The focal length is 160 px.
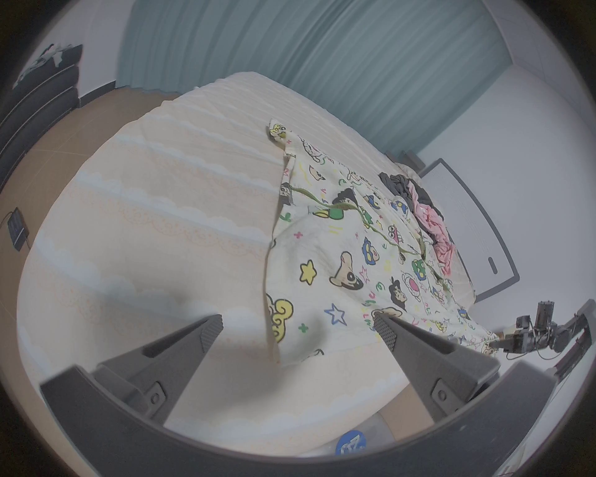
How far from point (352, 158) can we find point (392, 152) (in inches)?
68.01

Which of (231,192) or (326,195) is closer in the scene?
(231,192)

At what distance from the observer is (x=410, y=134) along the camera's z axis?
4.695ft

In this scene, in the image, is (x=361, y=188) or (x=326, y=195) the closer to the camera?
(x=326, y=195)

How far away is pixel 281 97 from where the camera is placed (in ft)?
1.779

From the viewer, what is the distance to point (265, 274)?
0.438 ft

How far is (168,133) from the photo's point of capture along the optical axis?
0.155 m

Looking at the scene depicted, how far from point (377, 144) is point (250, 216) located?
2001 mm

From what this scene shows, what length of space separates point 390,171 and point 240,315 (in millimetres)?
1057

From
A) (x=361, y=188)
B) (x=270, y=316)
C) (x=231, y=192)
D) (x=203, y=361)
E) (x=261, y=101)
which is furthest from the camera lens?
(x=261, y=101)

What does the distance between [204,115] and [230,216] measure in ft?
0.746

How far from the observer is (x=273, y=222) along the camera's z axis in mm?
170

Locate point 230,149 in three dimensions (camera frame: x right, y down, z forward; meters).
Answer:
(-0.095, -0.127, 0.201)

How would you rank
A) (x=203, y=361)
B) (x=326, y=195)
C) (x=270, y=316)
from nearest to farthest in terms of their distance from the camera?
(x=203, y=361)
(x=270, y=316)
(x=326, y=195)

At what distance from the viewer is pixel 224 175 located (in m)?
0.171

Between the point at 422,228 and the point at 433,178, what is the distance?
1.453 metres

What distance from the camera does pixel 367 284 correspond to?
0.186 m

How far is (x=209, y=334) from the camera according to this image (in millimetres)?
76

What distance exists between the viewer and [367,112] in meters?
1.235

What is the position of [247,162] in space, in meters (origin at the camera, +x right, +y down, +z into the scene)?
(-0.068, -0.104, 0.204)

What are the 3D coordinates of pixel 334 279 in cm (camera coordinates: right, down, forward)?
(3.9, 4.2, 16.0)

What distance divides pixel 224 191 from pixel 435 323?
1.445 feet

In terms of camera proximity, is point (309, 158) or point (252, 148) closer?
point (252, 148)
